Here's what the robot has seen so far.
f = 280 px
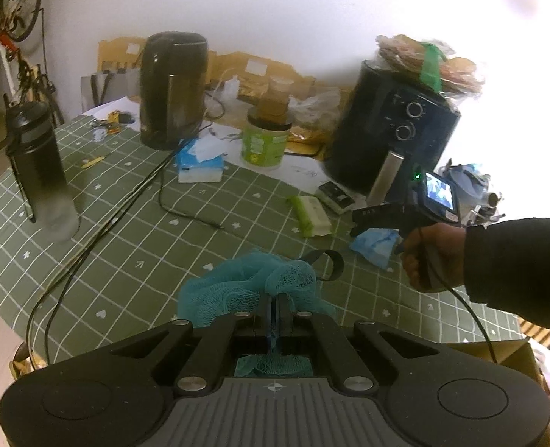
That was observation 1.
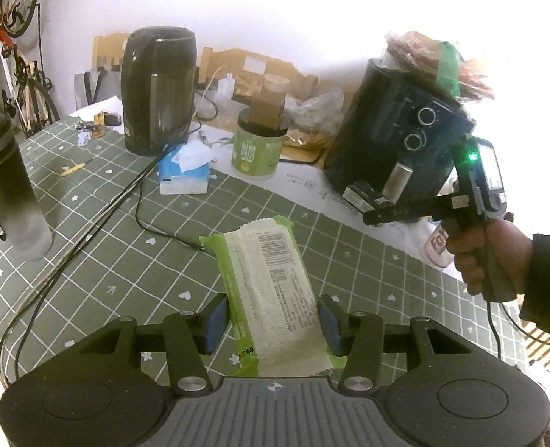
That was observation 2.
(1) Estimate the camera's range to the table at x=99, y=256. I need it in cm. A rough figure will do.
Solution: 36
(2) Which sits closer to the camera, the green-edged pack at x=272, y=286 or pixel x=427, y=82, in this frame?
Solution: green-edged pack at x=272, y=286
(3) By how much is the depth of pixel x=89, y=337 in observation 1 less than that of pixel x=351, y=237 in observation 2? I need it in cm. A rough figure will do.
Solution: 22
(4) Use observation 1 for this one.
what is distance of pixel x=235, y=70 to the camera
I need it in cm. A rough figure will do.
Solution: 87
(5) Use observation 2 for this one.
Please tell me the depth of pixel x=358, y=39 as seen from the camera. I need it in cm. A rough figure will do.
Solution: 66
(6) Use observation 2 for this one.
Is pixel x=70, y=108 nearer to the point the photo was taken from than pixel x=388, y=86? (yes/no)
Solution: no
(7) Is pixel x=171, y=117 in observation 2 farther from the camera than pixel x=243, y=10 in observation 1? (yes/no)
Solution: no
